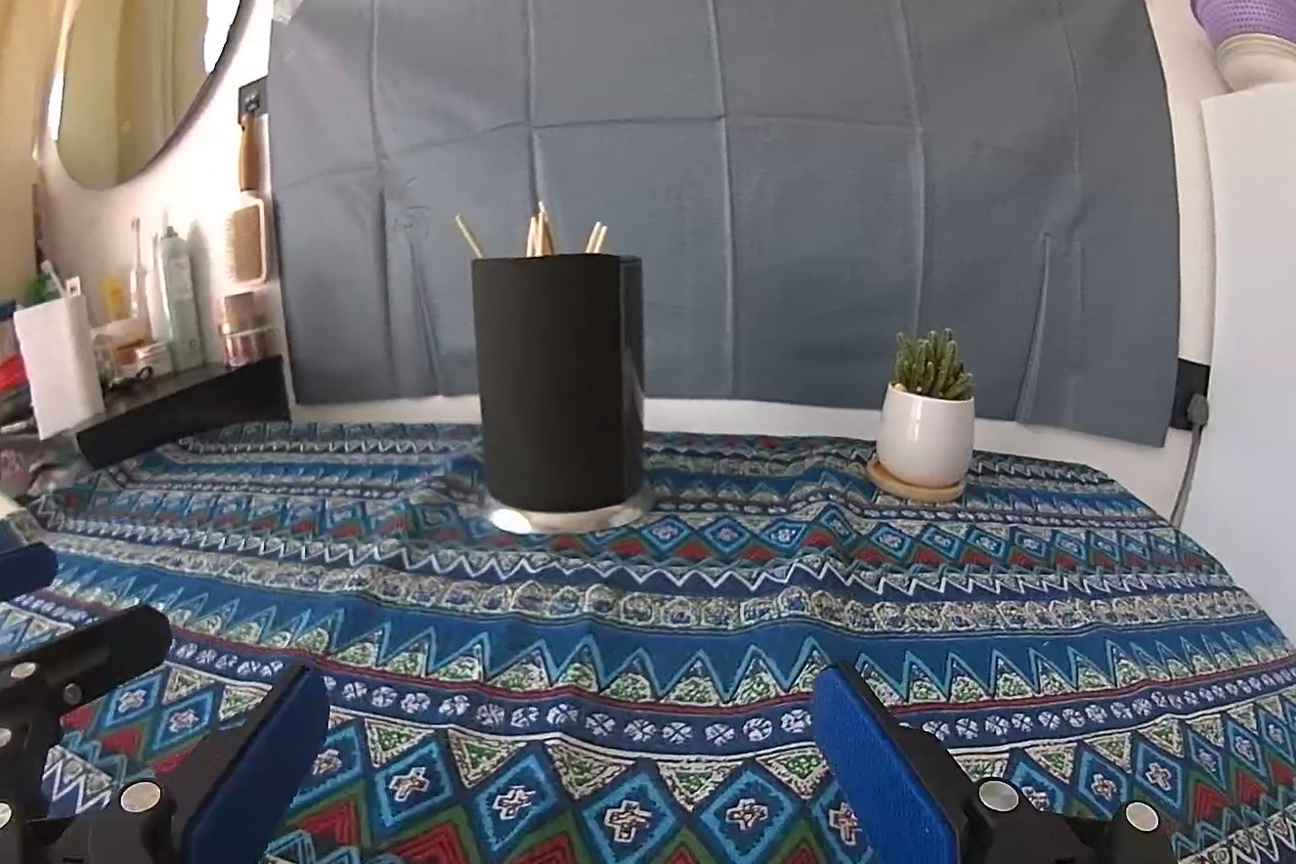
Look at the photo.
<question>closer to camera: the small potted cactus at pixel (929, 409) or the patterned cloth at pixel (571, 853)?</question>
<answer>That's the patterned cloth.</answer>
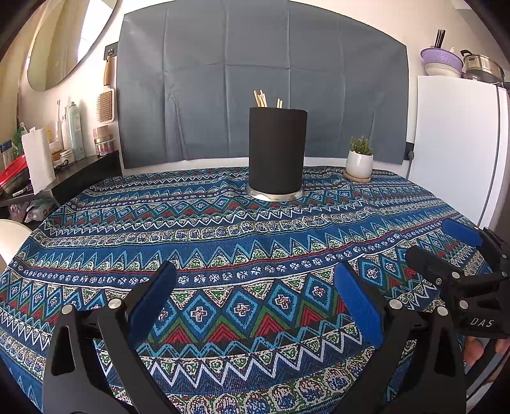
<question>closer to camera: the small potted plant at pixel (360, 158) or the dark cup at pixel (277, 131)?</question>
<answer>That's the dark cup.</answer>
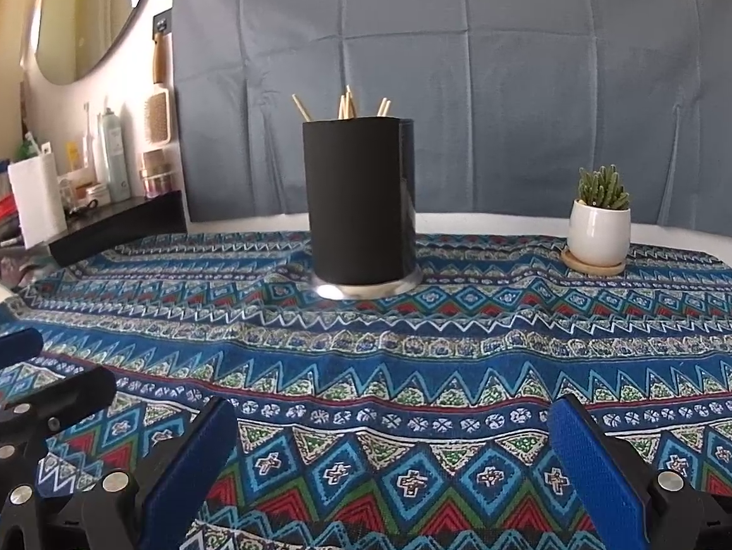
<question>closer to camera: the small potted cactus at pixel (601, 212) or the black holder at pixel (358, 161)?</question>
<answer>That's the black holder.</answer>
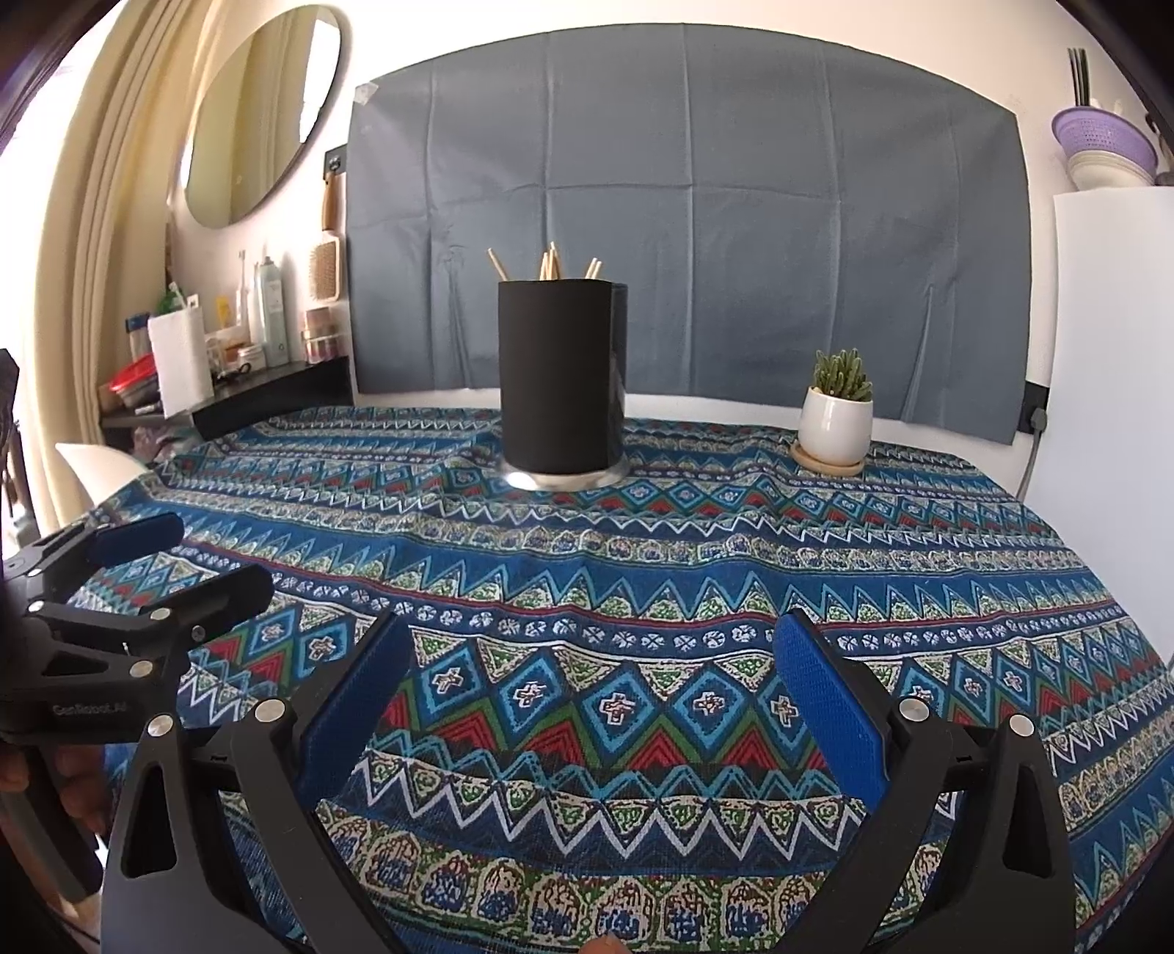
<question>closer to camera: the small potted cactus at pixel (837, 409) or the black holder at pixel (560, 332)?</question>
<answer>That's the black holder.</answer>
